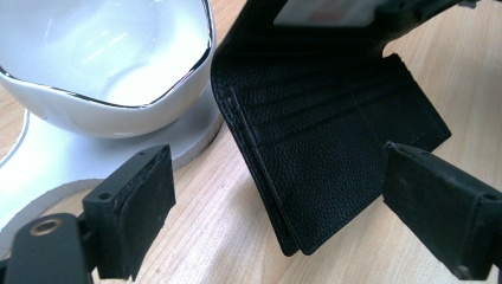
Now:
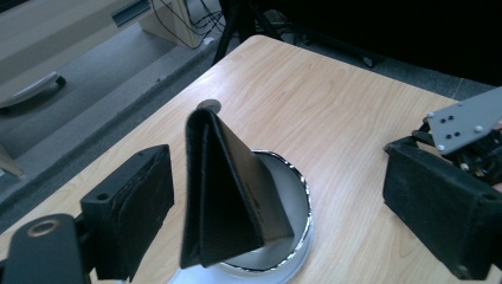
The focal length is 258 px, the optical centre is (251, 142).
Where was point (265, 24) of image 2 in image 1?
out of view
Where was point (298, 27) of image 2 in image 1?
out of view
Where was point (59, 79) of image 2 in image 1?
out of view
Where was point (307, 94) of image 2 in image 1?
out of view
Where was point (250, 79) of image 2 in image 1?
out of view
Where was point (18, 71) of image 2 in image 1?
out of view
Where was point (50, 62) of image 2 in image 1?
out of view
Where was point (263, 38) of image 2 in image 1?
out of view
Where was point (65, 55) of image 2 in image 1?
out of view
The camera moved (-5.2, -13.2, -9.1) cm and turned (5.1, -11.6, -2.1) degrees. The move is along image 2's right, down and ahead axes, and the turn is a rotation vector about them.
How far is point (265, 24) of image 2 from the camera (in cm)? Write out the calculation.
Same point in image 1: out of view, so can't triangulate
Depth ~ 138.9 cm
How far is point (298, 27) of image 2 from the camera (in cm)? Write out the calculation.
Same point in image 1: out of view, so can't triangulate
Depth ~ 154.6 cm
